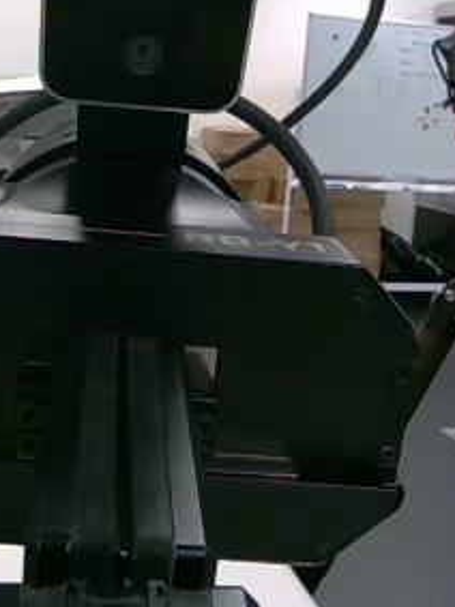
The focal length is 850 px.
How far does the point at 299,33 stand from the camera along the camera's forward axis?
513.3cm

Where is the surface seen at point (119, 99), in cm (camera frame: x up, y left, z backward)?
(4.2, 2.2, -16.7)

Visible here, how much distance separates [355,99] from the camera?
4.634 meters

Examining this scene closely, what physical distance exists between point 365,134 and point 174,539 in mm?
4734

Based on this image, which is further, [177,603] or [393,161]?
[393,161]

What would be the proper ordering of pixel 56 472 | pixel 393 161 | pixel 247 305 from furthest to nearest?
pixel 393 161
pixel 247 305
pixel 56 472

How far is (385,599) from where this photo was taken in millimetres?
2342

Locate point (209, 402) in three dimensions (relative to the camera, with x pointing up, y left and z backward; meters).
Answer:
(-0.019, 0.004, -0.168)

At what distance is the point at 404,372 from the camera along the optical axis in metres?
0.174

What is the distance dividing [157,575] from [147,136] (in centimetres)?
11.7

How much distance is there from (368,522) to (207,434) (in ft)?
0.125

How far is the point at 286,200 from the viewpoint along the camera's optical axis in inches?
187.18

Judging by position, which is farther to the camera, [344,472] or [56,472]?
[344,472]

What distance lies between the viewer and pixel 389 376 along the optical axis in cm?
17.3

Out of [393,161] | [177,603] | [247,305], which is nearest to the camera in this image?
[177,603]

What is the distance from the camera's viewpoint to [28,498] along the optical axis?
168 millimetres

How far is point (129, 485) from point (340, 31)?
15.574 ft

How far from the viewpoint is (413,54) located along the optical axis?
4.668m

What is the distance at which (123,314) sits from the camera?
0.160 meters

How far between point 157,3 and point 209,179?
0.070 metres

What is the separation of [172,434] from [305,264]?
4.6 centimetres

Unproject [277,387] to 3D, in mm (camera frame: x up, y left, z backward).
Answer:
(-16, -9, -171)

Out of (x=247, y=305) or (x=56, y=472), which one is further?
(x=247, y=305)
